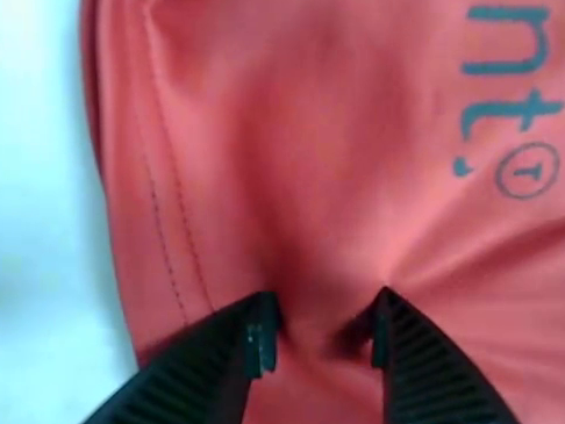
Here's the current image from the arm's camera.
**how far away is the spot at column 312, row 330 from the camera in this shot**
13.3 centimeters.

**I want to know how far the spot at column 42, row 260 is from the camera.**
10.9 centimeters.

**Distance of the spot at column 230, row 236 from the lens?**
12.3 centimeters.

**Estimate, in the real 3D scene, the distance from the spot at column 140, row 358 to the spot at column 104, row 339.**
0.9 centimeters.

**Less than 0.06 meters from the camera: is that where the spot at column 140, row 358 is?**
No.

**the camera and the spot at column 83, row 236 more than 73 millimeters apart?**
Yes.

